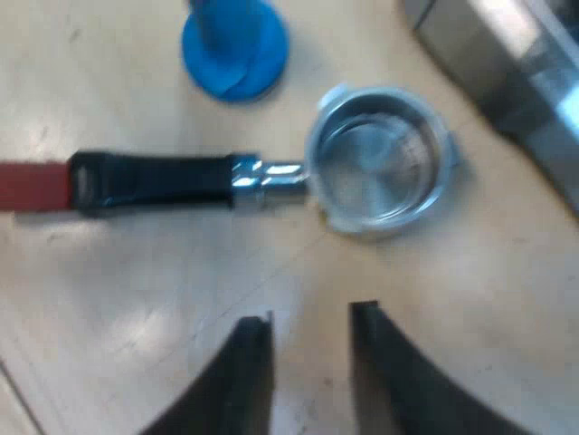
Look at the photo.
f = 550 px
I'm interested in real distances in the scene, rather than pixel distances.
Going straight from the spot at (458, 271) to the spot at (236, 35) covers 5.5 inches.
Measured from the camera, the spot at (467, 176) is 10.1 inches away.
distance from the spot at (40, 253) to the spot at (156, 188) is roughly 2.7 inches
